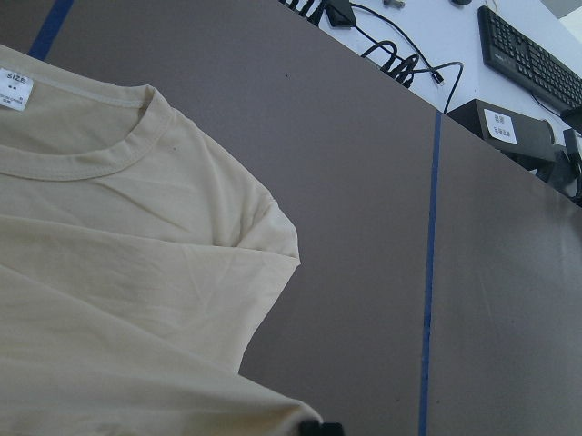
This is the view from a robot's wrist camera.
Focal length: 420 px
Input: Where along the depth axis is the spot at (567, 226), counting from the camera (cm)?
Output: 66.4 cm
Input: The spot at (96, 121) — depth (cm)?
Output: 29.8 cm
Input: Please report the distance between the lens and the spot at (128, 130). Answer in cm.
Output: 31.0 cm
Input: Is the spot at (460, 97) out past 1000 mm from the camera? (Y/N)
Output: N
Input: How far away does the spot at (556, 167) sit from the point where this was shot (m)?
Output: 0.795 m
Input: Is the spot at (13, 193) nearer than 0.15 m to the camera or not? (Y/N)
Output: N
